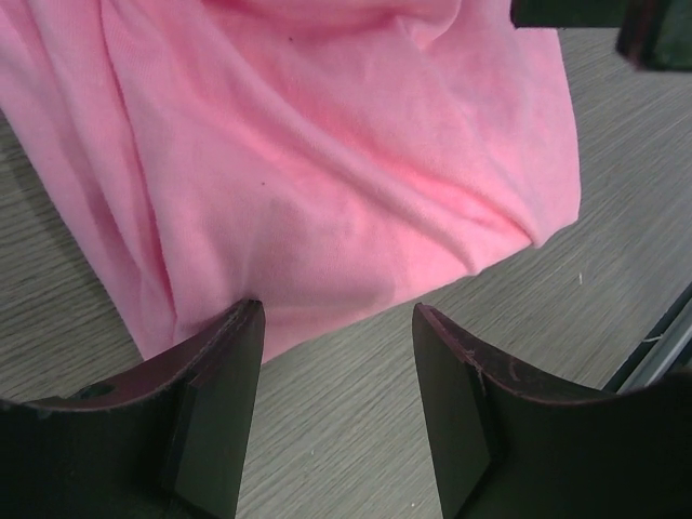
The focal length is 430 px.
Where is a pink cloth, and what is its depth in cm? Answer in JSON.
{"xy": [325, 159], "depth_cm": 13.8}
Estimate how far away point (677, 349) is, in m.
0.400
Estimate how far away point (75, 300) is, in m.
0.137
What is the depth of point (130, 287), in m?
0.138
